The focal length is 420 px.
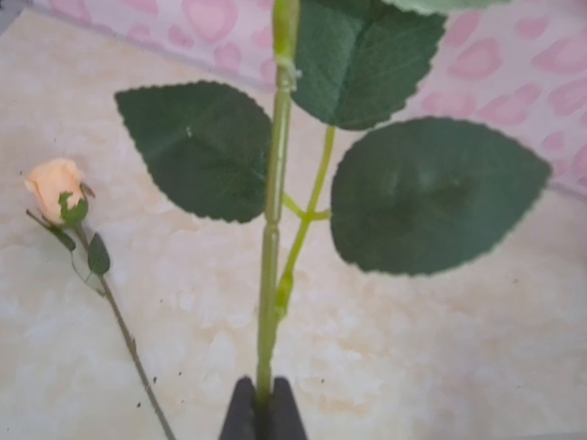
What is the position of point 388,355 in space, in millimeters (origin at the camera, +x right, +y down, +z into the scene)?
(91, 121, 440)

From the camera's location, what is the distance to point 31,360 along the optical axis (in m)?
0.32

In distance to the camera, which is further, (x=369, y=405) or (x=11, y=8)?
(x=11, y=8)

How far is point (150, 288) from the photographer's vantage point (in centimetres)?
38.3

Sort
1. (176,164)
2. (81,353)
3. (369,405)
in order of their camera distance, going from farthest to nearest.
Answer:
1. (369,405)
2. (81,353)
3. (176,164)

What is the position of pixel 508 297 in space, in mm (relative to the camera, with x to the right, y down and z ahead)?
(251, 81, 534)

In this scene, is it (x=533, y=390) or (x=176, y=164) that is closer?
(x=176, y=164)

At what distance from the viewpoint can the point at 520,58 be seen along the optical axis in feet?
1.78

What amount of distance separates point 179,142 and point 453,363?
442mm

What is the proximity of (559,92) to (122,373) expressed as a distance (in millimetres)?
616

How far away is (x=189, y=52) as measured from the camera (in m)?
0.56

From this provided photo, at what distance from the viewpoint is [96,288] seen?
36.3cm

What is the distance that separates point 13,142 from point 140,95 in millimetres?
402

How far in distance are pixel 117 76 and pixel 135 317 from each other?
0.920ft

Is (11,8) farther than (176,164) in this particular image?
Yes

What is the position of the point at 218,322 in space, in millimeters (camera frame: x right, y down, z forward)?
(-70, 85, 392)

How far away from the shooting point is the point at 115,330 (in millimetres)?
356

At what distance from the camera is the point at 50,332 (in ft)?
1.10

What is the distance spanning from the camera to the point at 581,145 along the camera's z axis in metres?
0.65

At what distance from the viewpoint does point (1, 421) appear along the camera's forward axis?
0.30 metres

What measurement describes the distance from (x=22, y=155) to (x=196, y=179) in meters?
0.40

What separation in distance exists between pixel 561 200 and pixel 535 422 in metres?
0.34

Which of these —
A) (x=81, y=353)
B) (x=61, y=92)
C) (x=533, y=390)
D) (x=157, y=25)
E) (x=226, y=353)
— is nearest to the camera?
(x=81, y=353)
